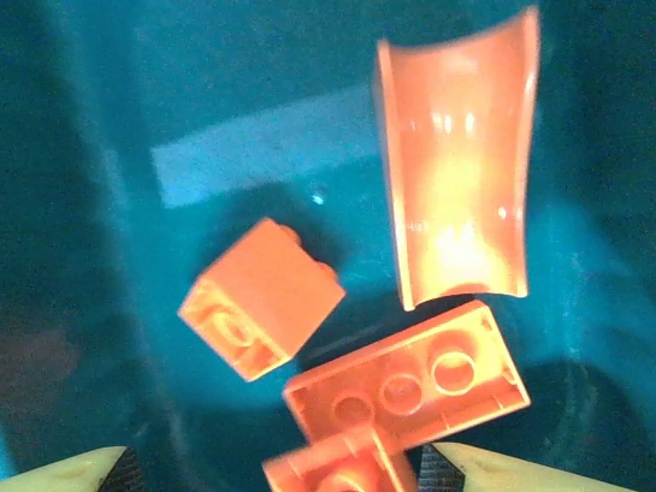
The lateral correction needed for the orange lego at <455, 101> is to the right.
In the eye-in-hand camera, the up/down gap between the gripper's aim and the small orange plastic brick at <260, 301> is 1.6 centimetres up.
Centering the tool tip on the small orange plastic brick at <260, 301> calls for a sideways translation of 0.5 centimetres left.
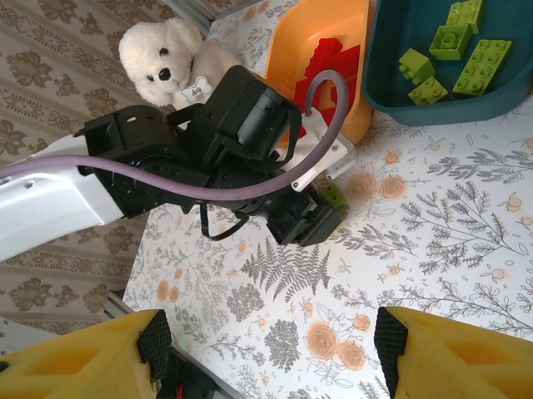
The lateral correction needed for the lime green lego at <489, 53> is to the right.
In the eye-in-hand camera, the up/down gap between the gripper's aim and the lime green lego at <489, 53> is 6.8 centimetres up.
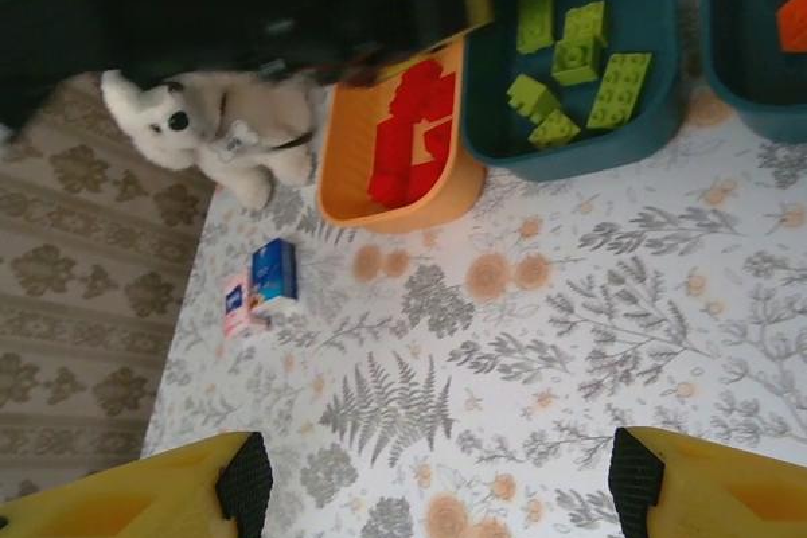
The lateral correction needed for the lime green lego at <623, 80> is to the right.
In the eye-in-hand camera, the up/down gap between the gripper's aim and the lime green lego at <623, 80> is 2.3 centimetres up.
